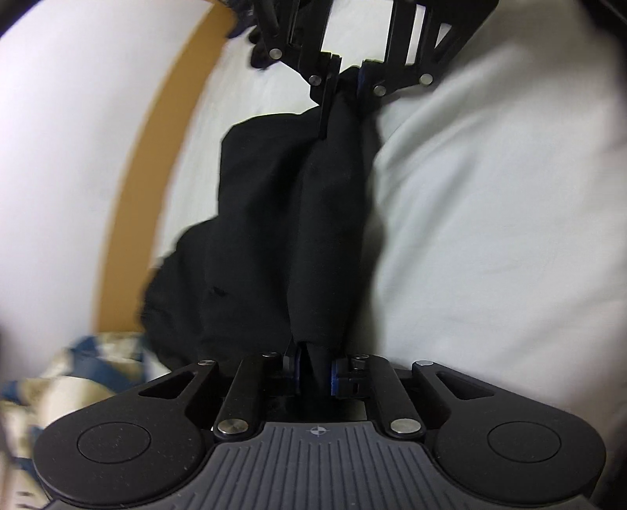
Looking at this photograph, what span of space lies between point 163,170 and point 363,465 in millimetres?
1264

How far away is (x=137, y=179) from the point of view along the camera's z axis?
0.975 metres

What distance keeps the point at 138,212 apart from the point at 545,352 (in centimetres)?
126.0

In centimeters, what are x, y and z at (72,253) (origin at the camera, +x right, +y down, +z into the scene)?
(-99.7, -5.9, 85.7)

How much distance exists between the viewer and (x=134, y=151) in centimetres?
94.9

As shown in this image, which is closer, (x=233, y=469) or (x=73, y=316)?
(x=233, y=469)

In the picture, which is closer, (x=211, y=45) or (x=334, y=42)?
(x=334, y=42)

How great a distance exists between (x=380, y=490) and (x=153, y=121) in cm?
133.1

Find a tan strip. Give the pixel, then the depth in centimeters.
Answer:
[156,156], 100.4 centimeters

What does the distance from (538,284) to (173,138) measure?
1292 millimetres

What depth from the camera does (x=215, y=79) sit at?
106.4 centimetres

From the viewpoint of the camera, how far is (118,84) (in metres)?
0.825

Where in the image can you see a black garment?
[274,235]

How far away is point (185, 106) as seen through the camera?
3.365ft

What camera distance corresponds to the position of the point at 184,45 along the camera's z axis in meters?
0.943

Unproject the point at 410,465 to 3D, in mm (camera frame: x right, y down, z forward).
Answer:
(18, 39, 45)

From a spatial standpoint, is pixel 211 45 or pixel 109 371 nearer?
pixel 109 371

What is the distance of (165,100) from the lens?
3.177ft

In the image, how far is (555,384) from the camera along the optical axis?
0.100 m
